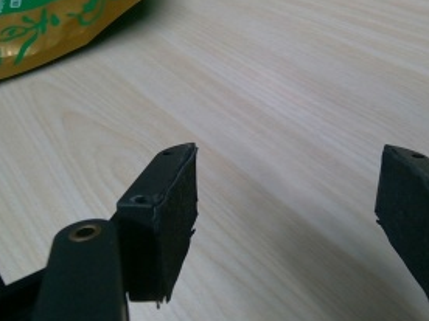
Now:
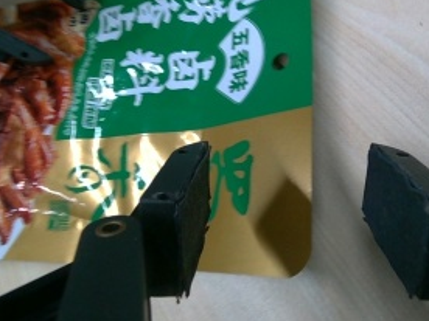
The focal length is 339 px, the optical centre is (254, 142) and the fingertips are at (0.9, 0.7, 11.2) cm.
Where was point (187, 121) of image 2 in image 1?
out of view
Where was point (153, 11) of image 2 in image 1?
out of view
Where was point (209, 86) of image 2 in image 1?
out of view
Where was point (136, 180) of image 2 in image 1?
[52, 22]
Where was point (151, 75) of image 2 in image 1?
out of view
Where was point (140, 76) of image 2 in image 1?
out of view
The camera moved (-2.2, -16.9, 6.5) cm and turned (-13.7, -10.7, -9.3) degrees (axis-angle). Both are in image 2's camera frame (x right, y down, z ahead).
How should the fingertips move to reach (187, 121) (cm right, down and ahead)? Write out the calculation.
In image 1: out of view, so can't triangulate
Depth by eye ≈ 15.1 cm
Right of the camera = (x − centre x) × depth ÷ focal length = (187 − 254) × 15.1 ÷ 339 = -3.0 cm
Down from the camera = (y − centre y) × depth ÷ focal length = (121 − 142) × 15.1 ÷ 339 = -0.9 cm
From the fingertips = (right, down, depth) − fingertips = (-3.0, -0.9, 15.1) − (0.9, 0.7, 11.2) = (-3.9, -1.6, 3.9) cm
Between the fingers? no
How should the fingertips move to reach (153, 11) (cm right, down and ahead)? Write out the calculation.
In image 1: out of view, so can't triangulate
Depth by eye ≈ 17.4 cm
Right of the camera = (x − centre x) × depth ÷ focal length = (153 − 254) × 17.4 ÷ 339 = -5.2 cm
Down from the camera = (y − centre y) × depth ÷ focal length = (11 − 142) × 17.4 ÷ 339 = -6.7 cm
From the fingertips = (right, down, depth) − fingertips = (-5.2, -6.7, 17.4) − (0.9, 0.7, 11.2) = (-6.1, -7.4, 6.2) cm
Between the fingers? no
